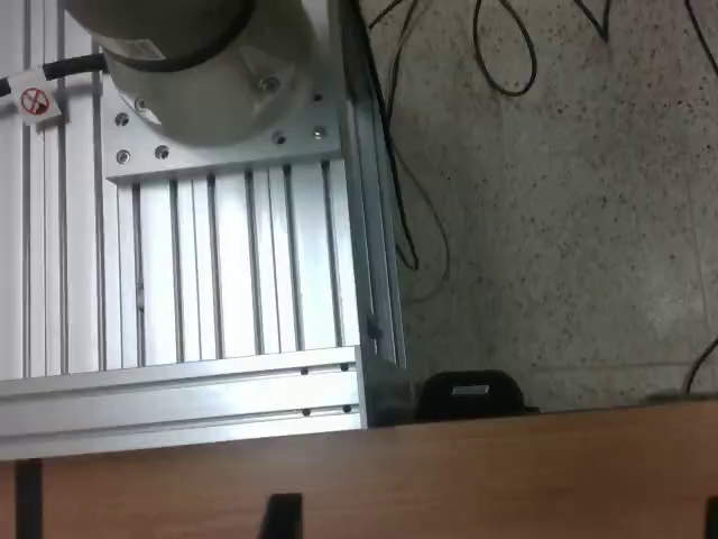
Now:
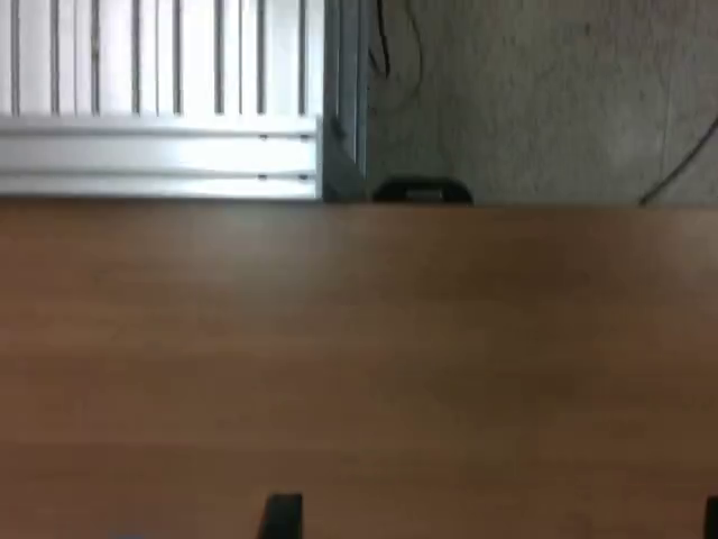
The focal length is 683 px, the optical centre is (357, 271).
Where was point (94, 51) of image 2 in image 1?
[139, 306]
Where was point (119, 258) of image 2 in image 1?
[166, 506]
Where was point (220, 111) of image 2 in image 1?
[260, 351]
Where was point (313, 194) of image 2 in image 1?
[358, 424]
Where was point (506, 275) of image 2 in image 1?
[573, 486]
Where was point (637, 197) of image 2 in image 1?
[690, 363]
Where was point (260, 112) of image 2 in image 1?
[299, 348]
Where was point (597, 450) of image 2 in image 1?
out of view
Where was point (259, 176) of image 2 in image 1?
[303, 412]
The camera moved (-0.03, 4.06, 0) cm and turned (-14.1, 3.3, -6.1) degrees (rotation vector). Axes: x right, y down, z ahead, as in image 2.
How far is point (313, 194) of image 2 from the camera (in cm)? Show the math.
Match in image 1: (358, 424)
Lens distortion: small
Without the rotation = (358, 424) rotated by (14.1, -3.3, 6.1) degrees = (312, 251)
Parallax in y = 251 - 194 = 57 px
Pixels from centre = 251 - 271 = -20 px
Depth = (focal length * move down - pixels from centre * move ahead) / parallax = (683 * 4.06 - (-20) * 0) / 57 = (2772.98 - 0) / 57 = 2772.98 / 57 = 48.6 cm
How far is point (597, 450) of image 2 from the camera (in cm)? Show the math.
Match in image 1: out of view, so can't triangulate
Depth by eye ≈ 55.8 cm
